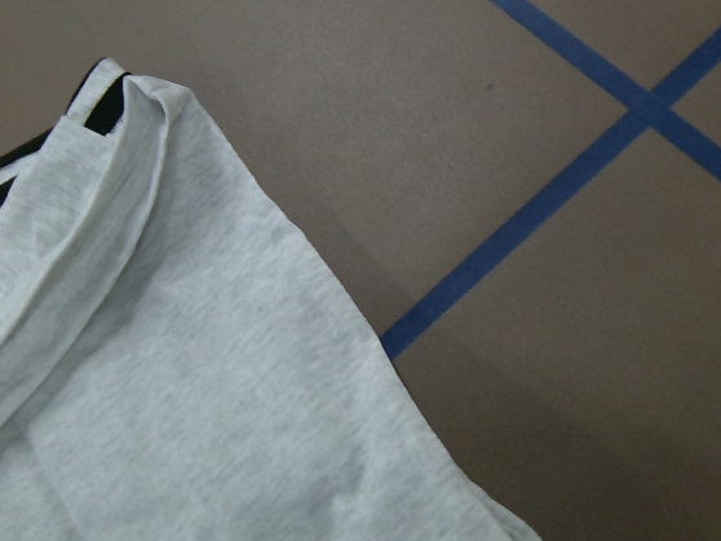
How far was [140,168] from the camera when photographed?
0.250 meters

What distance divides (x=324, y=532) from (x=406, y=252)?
0.346 feet

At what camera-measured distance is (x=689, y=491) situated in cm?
19.0

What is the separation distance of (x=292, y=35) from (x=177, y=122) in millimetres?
69

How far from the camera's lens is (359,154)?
25.0 centimetres

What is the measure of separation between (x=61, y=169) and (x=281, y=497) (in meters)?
0.163

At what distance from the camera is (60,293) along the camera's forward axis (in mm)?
251

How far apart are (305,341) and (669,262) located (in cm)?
13.3

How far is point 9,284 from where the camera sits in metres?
0.263

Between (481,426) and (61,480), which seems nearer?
(481,426)

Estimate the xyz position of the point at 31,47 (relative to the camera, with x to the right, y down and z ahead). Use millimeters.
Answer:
(-171, -116, 312)

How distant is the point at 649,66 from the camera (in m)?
0.228

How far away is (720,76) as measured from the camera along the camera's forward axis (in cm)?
22.0

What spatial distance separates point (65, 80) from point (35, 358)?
0.461 ft

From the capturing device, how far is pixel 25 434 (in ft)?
0.814

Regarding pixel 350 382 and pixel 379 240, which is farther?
pixel 379 240

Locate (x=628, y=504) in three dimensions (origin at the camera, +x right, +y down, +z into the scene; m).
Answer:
(0.087, 0.076, 0.193)

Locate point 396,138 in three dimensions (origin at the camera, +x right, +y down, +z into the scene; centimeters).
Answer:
(1.5, -5.5, 24.8)

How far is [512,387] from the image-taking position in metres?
0.211

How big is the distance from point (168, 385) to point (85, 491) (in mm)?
52

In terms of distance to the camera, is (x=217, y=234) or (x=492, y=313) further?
(x=217, y=234)
